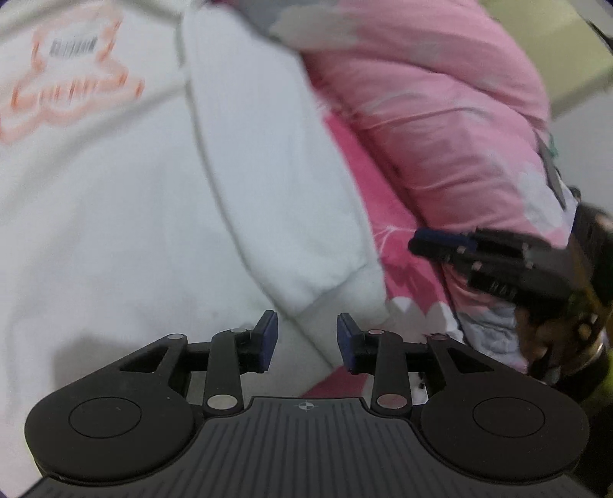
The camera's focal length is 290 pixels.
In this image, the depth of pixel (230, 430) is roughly 0.050 m.
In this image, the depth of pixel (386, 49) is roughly 0.286 m.
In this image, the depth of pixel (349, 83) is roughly 0.332 m.
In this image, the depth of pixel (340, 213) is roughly 0.263 m.
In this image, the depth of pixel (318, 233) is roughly 0.242 m.
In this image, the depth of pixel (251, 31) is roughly 0.314 m.
